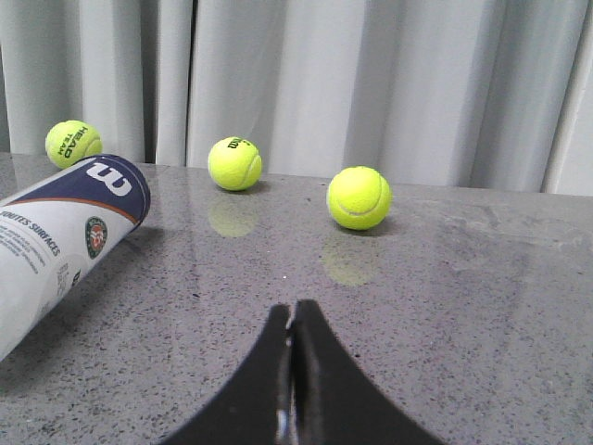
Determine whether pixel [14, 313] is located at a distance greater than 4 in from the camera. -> Yes
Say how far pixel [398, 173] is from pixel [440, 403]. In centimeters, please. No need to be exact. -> 48
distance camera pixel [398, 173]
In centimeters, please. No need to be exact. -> 70
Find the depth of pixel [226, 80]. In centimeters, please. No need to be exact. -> 64
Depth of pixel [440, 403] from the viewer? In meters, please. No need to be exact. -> 0.25
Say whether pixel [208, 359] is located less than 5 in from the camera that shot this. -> No
